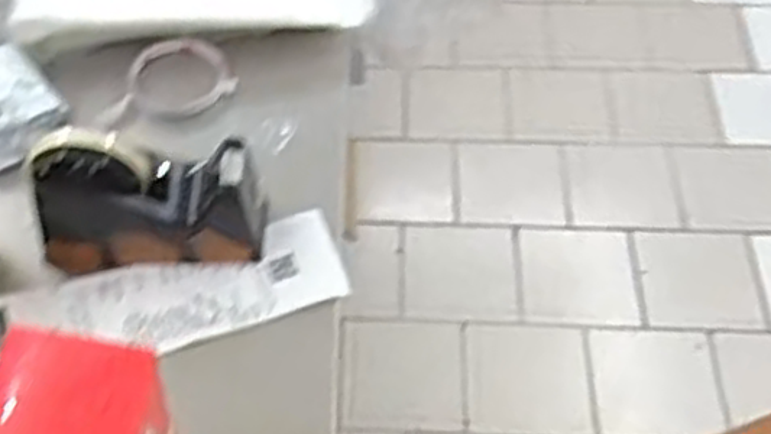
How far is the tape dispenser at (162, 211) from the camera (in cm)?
68.4
